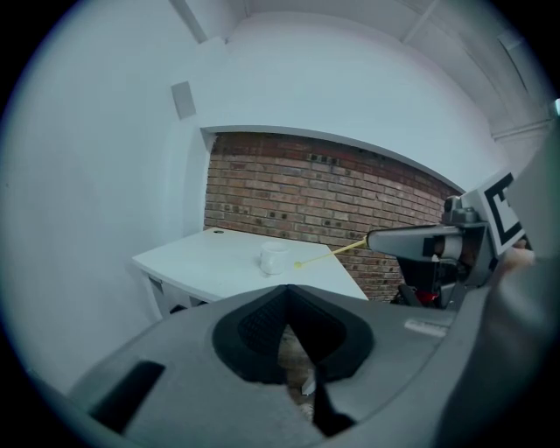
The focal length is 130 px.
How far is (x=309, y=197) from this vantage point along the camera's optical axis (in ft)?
2.641

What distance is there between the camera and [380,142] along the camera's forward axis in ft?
1.944

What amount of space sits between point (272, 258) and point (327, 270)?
24.2 centimetres

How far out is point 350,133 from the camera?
1.967 feet

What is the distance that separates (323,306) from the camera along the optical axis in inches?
2.75

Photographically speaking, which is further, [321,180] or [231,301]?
[321,180]

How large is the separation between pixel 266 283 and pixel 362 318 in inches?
13.79

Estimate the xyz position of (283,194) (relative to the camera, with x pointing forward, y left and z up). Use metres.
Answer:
(0.811, -0.011, 0.183)

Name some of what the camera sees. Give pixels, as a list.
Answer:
- thin yellow spoon [333,253]

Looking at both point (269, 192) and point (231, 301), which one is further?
point (269, 192)

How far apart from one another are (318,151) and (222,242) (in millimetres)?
775

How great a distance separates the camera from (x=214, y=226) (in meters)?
0.858

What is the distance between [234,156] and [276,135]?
0.310 meters

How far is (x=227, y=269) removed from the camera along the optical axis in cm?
40.8

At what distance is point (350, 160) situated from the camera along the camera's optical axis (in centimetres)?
75.3

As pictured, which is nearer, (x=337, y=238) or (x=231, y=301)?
(x=231, y=301)

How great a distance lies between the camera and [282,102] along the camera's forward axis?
0.592 meters

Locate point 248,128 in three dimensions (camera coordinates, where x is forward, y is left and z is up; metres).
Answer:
(0.661, 0.194, 0.560)
